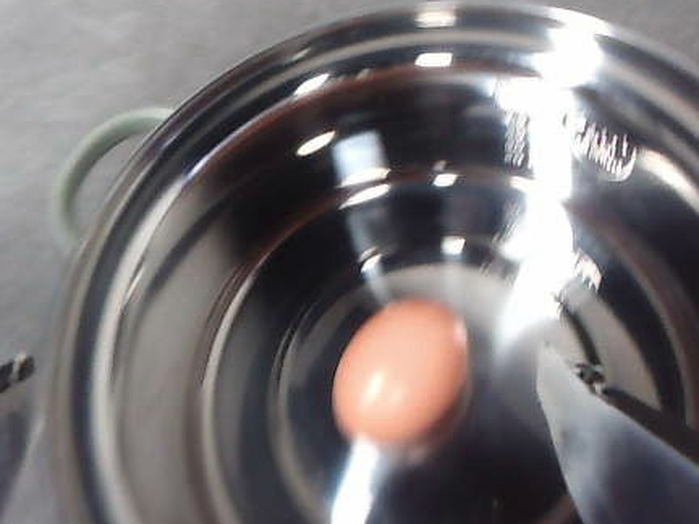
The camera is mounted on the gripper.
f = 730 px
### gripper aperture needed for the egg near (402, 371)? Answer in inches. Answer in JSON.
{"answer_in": 1.9}

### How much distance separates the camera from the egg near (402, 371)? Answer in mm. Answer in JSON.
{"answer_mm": 255}

